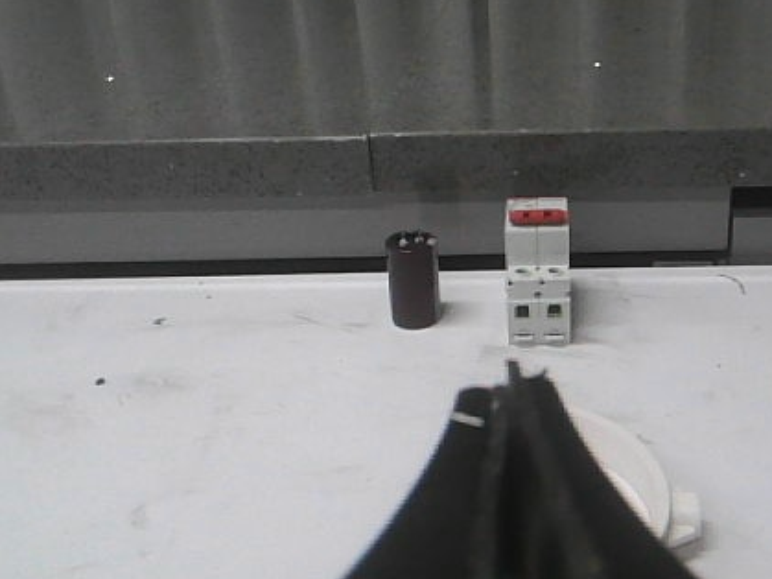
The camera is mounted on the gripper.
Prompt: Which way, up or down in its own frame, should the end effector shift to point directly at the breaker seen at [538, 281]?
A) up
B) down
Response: B) down

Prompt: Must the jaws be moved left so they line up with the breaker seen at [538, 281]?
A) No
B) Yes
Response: A) No

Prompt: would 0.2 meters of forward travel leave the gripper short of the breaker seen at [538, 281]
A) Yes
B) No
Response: A) Yes

